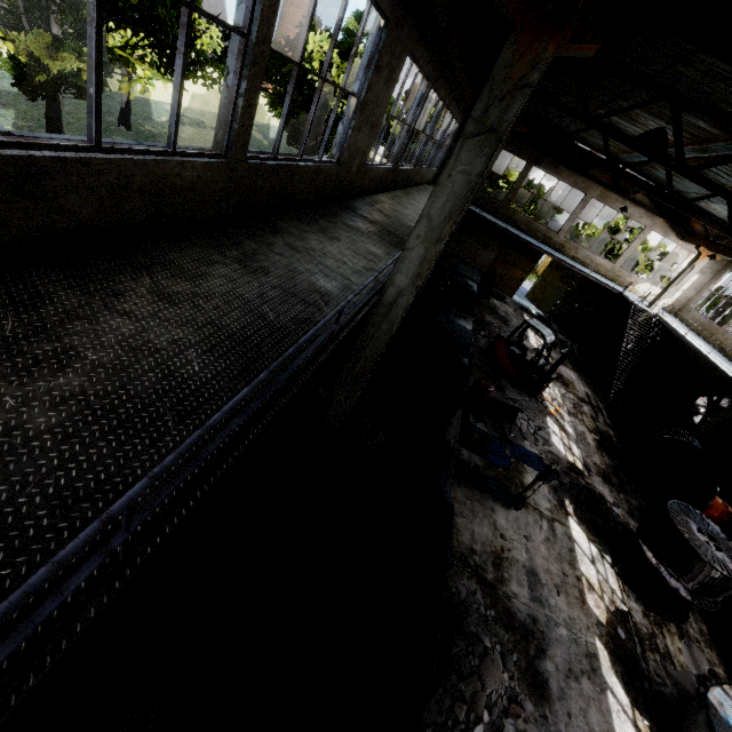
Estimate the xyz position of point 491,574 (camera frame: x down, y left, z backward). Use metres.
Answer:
(4.38, -2.63, -7.68)

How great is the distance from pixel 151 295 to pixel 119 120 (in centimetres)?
2425

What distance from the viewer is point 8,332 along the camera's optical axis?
2.59 meters

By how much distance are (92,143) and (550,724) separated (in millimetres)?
9875

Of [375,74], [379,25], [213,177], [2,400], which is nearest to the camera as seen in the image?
[2,400]

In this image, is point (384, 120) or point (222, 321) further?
point (384, 120)

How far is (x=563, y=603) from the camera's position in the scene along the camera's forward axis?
789 centimetres

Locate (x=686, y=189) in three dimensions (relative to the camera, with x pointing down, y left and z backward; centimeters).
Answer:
(-906, -1645, -1877)

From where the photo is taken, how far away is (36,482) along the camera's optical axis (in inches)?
77.5

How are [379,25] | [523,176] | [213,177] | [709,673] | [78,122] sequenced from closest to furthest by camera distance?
[213,177] → [379,25] → [709,673] → [78,122] → [523,176]

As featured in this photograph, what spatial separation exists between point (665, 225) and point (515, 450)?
72.9ft

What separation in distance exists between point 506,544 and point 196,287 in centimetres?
844

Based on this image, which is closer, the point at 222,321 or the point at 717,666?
the point at 222,321

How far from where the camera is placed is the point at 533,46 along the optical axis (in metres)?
3.79

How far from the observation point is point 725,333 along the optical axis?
19297 millimetres

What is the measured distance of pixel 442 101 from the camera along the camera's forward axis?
14766 millimetres

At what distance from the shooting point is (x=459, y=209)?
184 inches

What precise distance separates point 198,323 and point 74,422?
146 centimetres

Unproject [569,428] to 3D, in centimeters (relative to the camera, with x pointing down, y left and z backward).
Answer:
(246, -800, -1442)

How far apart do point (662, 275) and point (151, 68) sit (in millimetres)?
56760

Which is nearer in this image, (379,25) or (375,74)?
(379,25)

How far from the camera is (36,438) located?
7.00 feet

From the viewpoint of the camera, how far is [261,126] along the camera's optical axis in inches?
1594
